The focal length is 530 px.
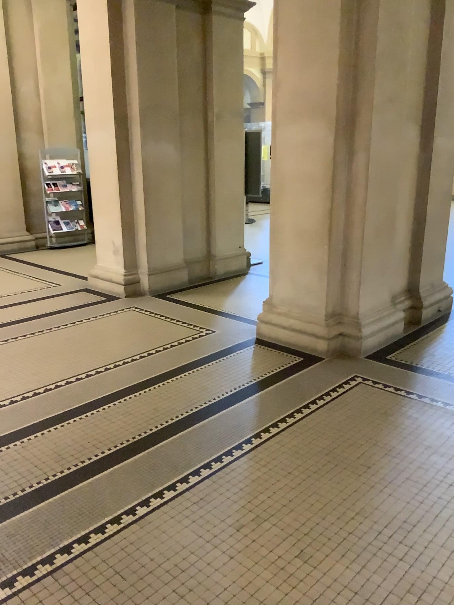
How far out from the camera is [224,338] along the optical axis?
14.9 ft

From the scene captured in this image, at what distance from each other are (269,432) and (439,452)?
895mm

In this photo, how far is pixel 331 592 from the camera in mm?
1912

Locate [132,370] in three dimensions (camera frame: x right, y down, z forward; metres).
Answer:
(-0.69, 0.50, 3.87)

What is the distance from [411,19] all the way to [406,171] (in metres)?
1.09

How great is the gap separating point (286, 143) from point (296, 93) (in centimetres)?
37

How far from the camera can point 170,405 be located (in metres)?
3.35

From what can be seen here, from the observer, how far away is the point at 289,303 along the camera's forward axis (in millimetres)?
4325

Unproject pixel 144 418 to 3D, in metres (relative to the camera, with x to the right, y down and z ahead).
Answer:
(-0.49, 0.69, 3.18)

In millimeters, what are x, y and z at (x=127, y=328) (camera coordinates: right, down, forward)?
(-894, 232, 4762)

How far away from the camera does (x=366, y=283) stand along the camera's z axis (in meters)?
4.19

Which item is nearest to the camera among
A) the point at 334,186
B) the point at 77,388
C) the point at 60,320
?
the point at 77,388

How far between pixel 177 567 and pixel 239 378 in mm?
1812

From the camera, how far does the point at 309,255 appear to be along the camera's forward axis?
413 centimetres

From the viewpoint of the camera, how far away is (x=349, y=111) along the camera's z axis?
3.83m

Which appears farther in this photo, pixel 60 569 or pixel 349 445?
pixel 349 445

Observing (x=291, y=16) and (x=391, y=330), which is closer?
(x=291, y=16)

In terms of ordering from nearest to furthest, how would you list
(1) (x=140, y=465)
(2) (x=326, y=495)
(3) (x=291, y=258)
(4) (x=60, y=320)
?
(2) (x=326, y=495), (1) (x=140, y=465), (3) (x=291, y=258), (4) (x=60, y=320)

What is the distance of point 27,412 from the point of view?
323cm

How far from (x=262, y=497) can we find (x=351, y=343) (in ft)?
6.50

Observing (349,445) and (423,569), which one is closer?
(423,569)

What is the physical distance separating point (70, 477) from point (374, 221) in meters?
2.89

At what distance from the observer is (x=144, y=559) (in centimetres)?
206
